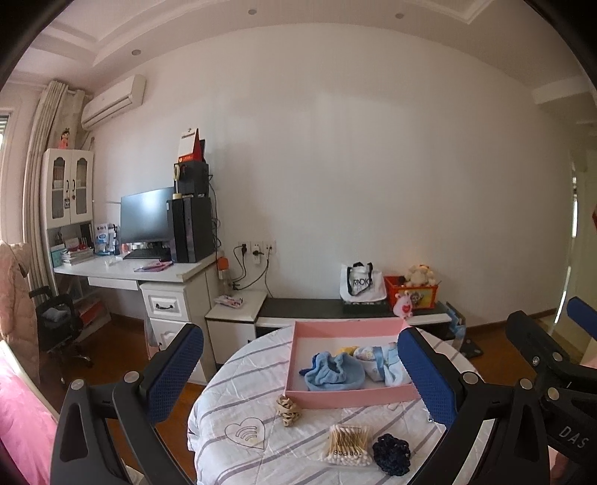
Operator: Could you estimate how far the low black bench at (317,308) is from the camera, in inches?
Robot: ~60.6 in.
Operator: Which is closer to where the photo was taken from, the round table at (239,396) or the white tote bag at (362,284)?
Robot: The round table.
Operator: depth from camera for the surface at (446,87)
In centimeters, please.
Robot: ~120.3 cm.
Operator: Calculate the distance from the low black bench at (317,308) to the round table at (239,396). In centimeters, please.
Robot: ~116.9 cm.
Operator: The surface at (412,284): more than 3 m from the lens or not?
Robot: No.
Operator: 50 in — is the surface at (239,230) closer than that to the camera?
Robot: No.
